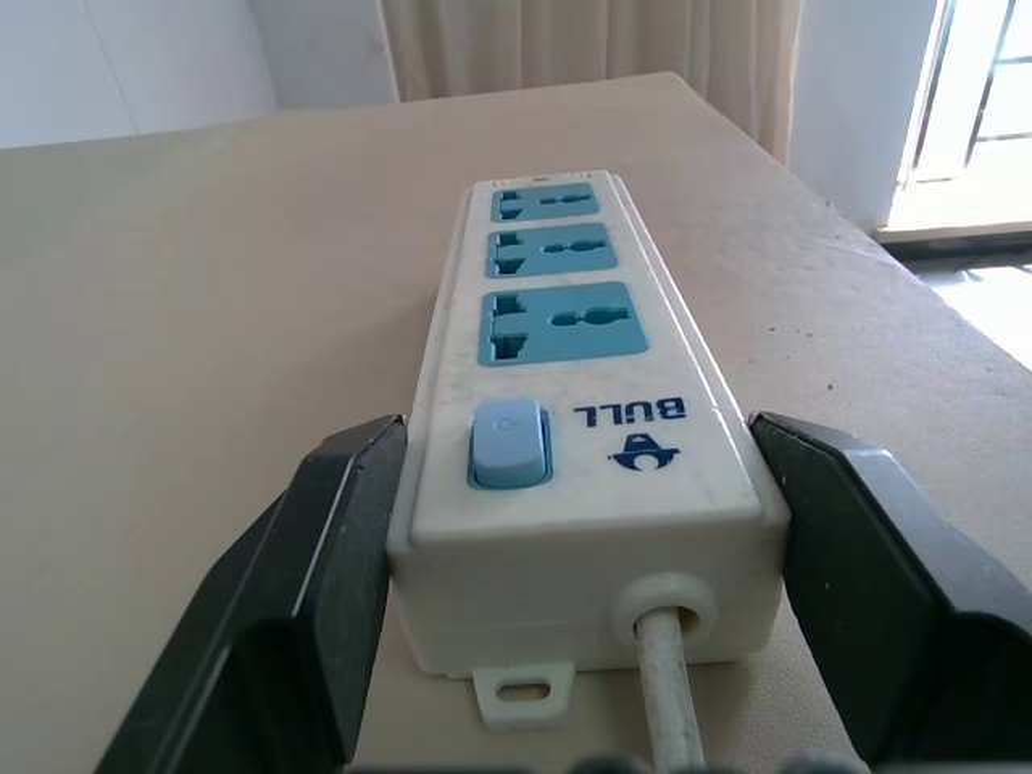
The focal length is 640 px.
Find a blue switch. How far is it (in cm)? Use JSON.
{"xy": [505, 447], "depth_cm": 9.5}
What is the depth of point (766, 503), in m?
0.086
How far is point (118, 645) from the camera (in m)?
0.112
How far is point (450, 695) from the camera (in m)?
0.099
